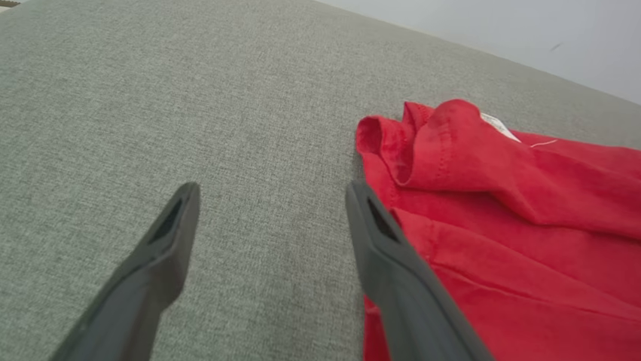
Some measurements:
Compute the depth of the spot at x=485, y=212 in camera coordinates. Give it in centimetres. The camera is 19.3 cm from the spot at x=485, y=212.
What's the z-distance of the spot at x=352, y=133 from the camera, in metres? That's 0.219 m.
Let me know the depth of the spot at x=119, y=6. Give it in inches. The spot at x=119, y=6 sits about 10.5 in away.
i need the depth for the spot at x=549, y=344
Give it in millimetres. 159 mm, roughly.
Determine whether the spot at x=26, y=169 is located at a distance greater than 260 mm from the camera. nope
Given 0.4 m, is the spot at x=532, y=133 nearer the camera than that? yep
